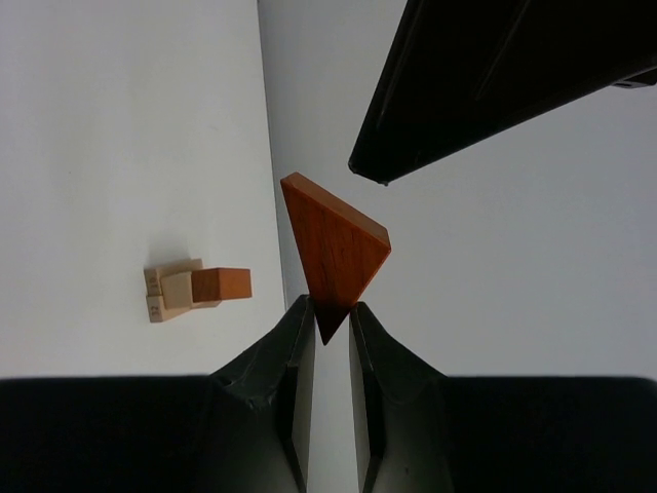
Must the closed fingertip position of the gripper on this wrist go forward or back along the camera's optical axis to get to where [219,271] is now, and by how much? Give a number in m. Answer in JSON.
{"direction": "forward", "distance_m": 0.211}

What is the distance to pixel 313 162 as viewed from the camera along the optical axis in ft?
2.471

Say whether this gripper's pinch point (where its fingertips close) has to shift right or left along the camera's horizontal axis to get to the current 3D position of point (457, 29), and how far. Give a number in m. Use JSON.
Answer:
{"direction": "right", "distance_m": 0.031}

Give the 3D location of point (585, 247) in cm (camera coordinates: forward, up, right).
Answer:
(63.5, 0.7, 39.6)

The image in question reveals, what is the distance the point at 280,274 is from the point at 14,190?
0.437 meters

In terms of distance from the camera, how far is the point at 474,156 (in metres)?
0.683

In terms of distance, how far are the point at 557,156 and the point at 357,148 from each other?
0.656 meters

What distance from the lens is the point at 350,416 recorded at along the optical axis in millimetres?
722

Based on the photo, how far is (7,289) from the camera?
0.834 feet

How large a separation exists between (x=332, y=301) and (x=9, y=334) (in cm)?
23.7

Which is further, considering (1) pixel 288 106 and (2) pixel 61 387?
(1) pixel 288 106

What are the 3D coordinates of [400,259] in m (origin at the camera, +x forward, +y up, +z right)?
(0.709, -0.014, 0.114)

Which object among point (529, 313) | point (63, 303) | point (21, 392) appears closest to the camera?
point (21, 392)

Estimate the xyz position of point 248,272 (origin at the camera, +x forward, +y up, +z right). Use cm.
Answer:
(41.4, -2.2, -8.9)

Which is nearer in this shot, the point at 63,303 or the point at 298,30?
the point at 63,303

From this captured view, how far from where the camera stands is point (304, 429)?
9.8 centimetres

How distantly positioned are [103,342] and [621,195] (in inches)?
28.37

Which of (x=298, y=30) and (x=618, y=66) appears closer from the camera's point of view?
(x=618, y=66)

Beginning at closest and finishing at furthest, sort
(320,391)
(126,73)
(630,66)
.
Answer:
(630,66) → (126,73) → (320,391)

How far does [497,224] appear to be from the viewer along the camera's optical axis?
67.1 cm

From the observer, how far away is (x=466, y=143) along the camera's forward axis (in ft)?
0.340

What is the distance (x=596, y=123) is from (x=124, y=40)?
2.190 feet

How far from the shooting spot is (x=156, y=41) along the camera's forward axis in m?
0.429

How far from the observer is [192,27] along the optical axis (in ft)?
1.643

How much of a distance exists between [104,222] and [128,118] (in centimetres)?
10.8

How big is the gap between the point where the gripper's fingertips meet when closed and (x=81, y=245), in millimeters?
254

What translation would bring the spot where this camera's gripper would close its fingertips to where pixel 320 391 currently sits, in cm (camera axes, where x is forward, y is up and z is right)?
(58.9, -23.5, -2.5)
